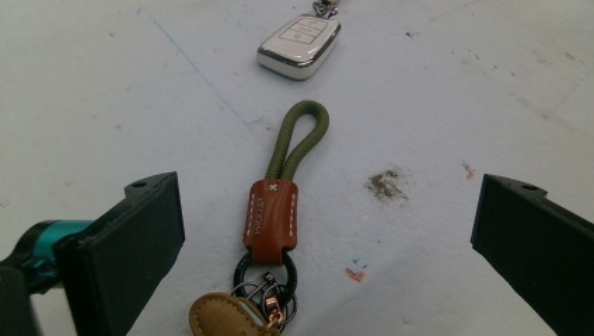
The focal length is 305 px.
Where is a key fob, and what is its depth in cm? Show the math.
Position in the image: (299, 46)
Edges: (279, 28), (323, 61)
Apparent size = sqrt((323 - 279)^2 + (61 - 28)^2) = 55 px
True size ≈ 3.9 cm
Distance = focal length * true size / apparent size = 305 * 3.9 / 55 = 21.6 cm
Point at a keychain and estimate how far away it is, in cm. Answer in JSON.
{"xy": [273, 210], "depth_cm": 13.4}
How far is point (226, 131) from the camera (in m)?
0.175
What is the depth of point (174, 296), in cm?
12.4
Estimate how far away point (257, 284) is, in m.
0.126
